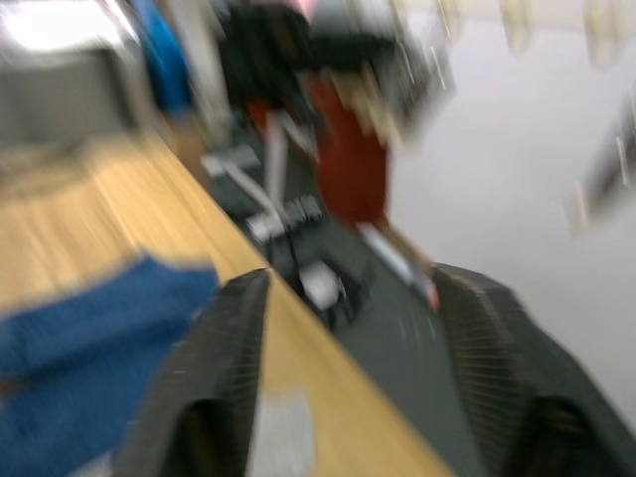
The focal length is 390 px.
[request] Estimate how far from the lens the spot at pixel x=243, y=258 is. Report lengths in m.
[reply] Roughly 0.38 meters.
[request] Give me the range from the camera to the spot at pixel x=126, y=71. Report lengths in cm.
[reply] 19 centimeters, roughly.
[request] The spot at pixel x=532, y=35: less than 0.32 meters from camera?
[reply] no
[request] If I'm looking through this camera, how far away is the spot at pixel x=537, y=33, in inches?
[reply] Close to 31 inches.
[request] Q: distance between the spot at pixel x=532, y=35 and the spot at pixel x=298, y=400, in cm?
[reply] It's about 88 centimeters.
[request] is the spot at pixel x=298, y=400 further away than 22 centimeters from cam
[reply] yes
